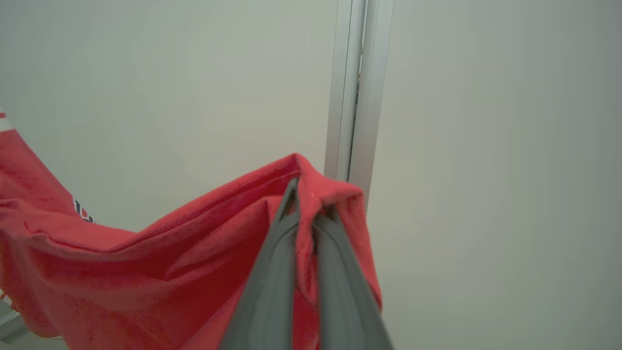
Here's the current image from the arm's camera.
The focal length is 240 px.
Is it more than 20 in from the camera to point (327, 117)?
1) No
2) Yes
1
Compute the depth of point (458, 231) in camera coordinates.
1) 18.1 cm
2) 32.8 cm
2
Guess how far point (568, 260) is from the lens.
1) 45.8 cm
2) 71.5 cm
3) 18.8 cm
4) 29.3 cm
4
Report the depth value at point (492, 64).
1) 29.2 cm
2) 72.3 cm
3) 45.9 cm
1
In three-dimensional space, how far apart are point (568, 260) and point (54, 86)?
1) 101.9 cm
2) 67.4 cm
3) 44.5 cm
1
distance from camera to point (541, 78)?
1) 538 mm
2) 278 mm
2
